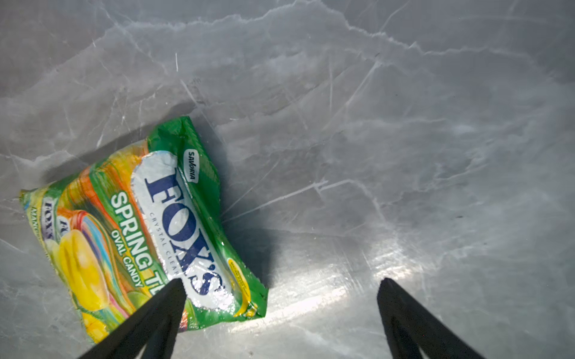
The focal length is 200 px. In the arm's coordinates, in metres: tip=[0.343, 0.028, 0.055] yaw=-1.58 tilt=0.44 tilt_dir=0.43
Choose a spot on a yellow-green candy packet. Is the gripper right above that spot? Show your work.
Yellow-green candy packet: pixel (140, 223)
Spot straight below the gripper: (291, 248)
Gap right in the image ~ -0.090 m
Gap up in the image ~ 0.020 m
Image right, in the arm's axes = (cos(yaw), sin(yaw)) = (cos(-1.58), sin(-1.58)) = (-0.009, -1.000)
Image up, in the arm's axes = (-sin(yaw), cos(yaw)) = (1.000, -0.009)
Move = gap right * image right + gap up * image up = -0.090 * (-0.009, -1.000) + 0.020 * (1.000, -0.009) = (0.021, 0.090) m
New position = tip + move = (0.343, 0.028) + (0.021, 0.090) = (0.364, 0.118) m
Distance to move = sqrt(0.021**2 + 0.090**2) = 0.092 m
Lined up (within 0.02 m)? 0.092 >= 0.02, so no
